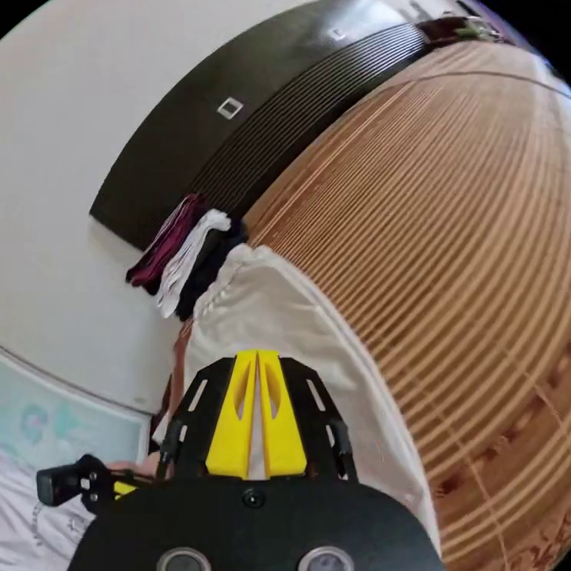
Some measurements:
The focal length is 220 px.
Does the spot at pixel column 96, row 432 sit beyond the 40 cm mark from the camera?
Yes.

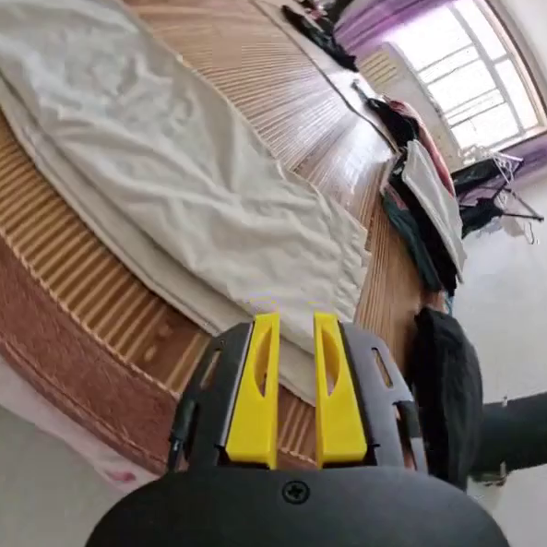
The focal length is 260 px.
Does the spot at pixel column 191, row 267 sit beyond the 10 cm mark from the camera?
Yes.

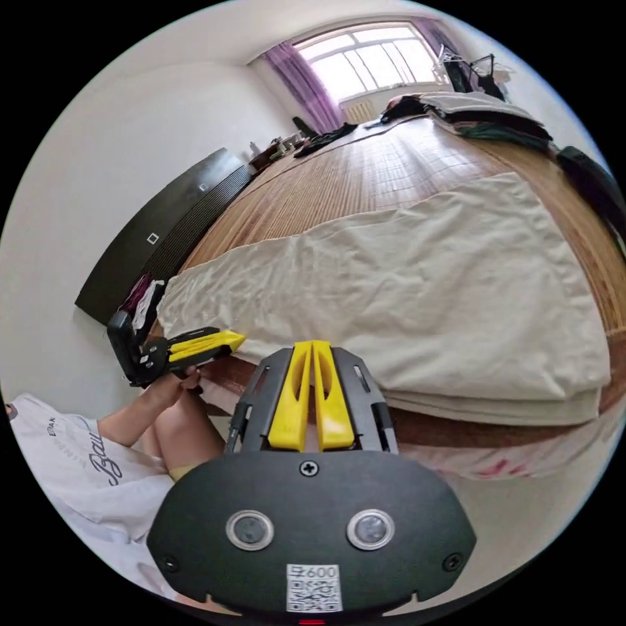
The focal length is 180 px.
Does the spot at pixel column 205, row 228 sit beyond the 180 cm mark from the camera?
No.

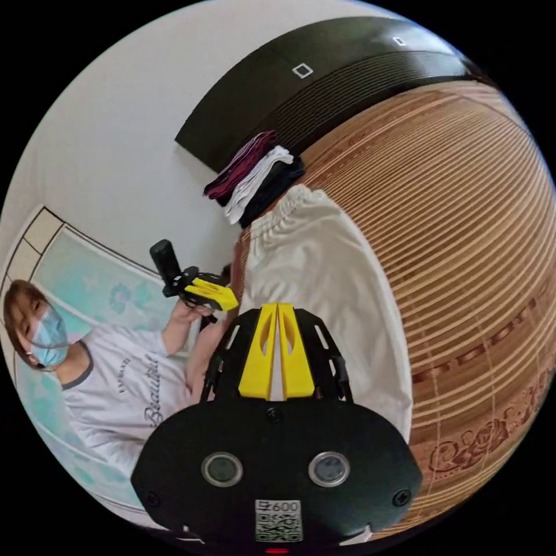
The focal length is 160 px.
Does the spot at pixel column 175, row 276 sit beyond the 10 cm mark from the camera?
Yes.

